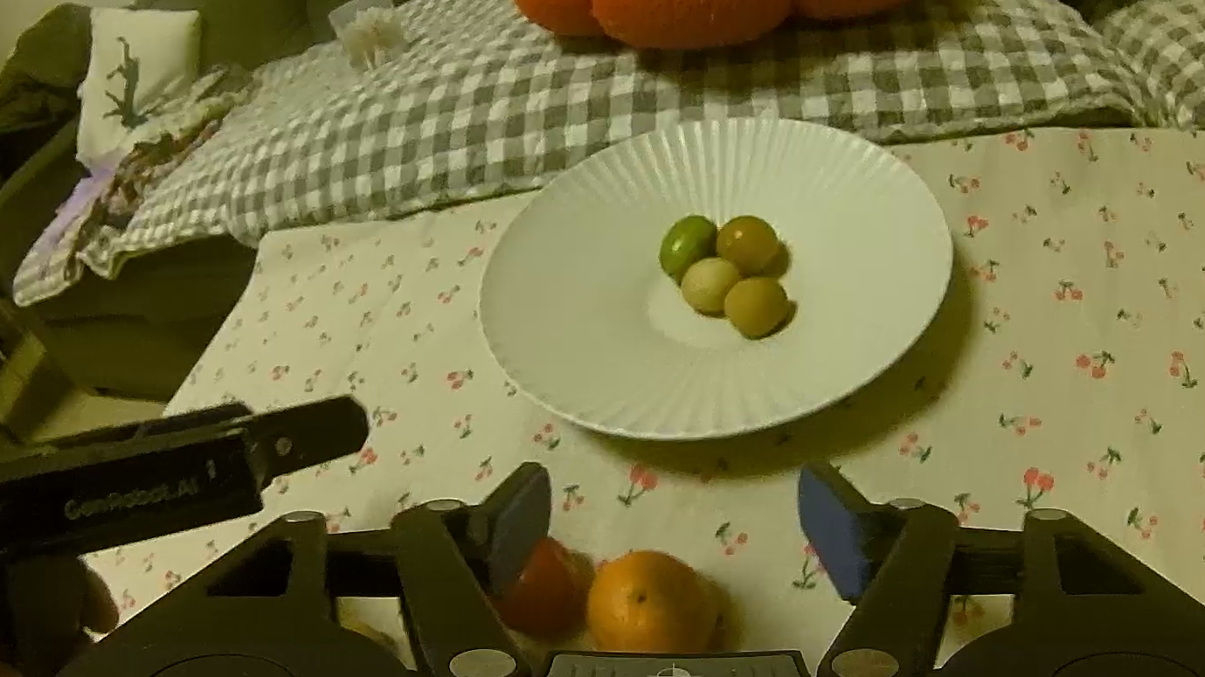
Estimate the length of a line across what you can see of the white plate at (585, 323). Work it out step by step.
Actual size ≈ 20.5 cm
Edges: (484, 335), (946, 222)
Size in the image = sqrt((946 - 484)^2 + (335 - 222)^2) = 476 px
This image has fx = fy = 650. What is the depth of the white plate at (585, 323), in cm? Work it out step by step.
Distance = focal length * actual size / size in the image = 650 * 20.5 / 476 = 28.0 cm
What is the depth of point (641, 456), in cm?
26.0
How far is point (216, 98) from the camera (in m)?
0.798
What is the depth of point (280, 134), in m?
0.518
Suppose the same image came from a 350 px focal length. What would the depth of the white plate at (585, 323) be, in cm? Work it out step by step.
Distance = focal length * actual size / size in the image = 350 * 20.5 / 476 = 15.1 cm
